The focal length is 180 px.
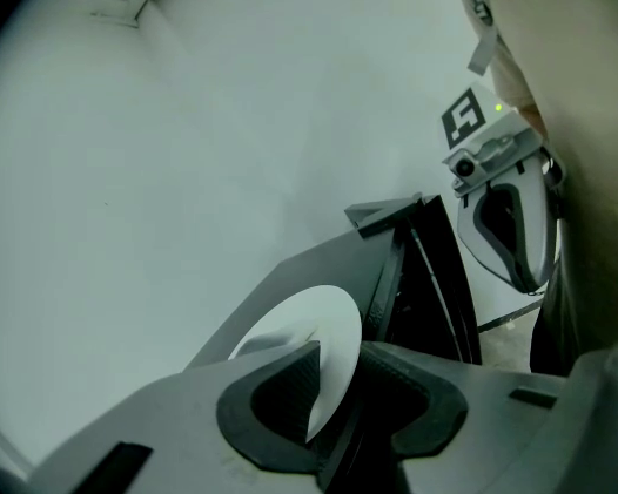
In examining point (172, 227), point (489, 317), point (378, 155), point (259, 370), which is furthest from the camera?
point (489, 317)

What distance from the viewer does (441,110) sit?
386mm

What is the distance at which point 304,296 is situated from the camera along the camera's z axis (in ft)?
0.47

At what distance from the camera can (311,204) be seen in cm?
64.5

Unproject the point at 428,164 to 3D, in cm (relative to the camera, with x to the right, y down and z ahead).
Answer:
(37.3, -27.3, 46.9)

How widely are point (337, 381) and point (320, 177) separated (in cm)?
60.2

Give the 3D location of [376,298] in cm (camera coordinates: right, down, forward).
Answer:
(4.8, 3.7, 11.7)

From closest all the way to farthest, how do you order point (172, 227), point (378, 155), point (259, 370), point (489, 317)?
point (259, 370)
point (172, 227)
point (378, 155)
point (489, 317)

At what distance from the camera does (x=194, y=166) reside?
0.51 meters

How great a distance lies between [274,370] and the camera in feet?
0.21

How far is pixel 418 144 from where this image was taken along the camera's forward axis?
45.7 centimetres

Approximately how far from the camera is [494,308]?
65.0cm

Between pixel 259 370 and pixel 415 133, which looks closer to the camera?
pixel 259 370

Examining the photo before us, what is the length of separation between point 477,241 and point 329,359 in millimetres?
162

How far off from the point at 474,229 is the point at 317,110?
1.928ft

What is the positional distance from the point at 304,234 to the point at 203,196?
37.5 centimetres

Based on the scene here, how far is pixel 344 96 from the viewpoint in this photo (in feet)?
1.53

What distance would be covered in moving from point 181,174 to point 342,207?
1.722 feet

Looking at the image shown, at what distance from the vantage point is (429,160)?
462mm

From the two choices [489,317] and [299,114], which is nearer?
[299,114]

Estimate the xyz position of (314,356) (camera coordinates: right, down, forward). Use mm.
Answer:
(2, 61, 89)

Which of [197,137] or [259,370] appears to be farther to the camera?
[197,137]

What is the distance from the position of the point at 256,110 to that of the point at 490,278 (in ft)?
4.18
